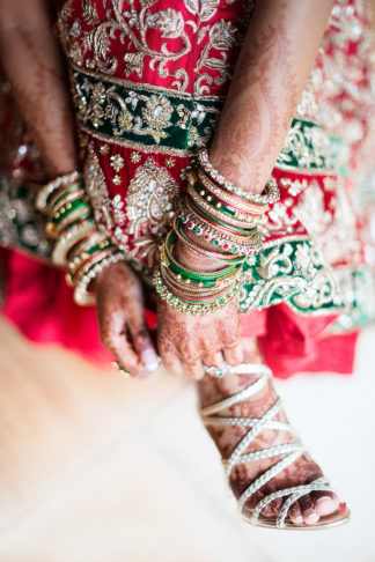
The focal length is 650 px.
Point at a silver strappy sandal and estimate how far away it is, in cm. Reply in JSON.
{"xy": [265, 453], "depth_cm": 57.2}
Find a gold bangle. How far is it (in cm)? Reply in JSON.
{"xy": [228, 196], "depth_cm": 51.5}
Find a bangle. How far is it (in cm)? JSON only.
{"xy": [196, 304], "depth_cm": 54.1}
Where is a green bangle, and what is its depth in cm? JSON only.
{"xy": [190, 273], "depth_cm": 53.7}
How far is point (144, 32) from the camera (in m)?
0.539
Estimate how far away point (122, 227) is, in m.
0.591
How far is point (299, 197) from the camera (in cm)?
59.4
